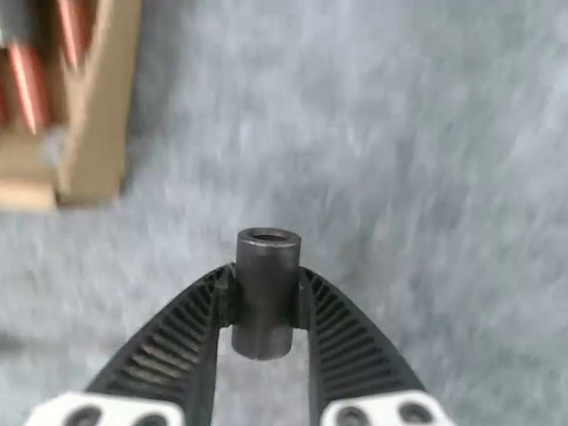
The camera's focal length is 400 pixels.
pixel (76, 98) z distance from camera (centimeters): 15.3
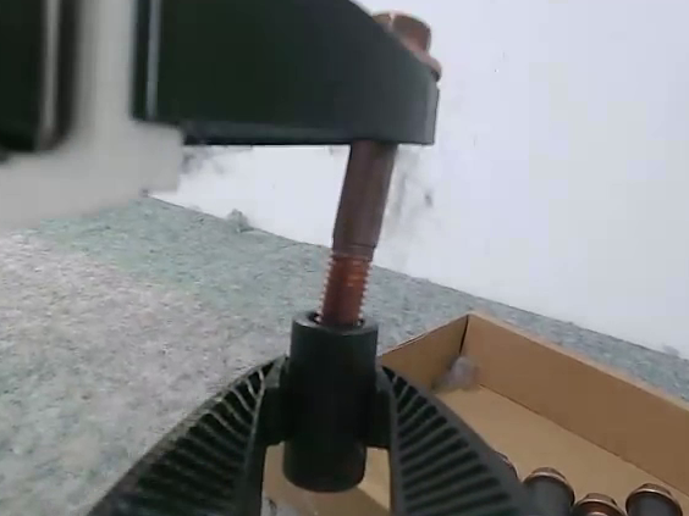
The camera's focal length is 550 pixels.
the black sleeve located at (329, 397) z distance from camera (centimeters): 11.5
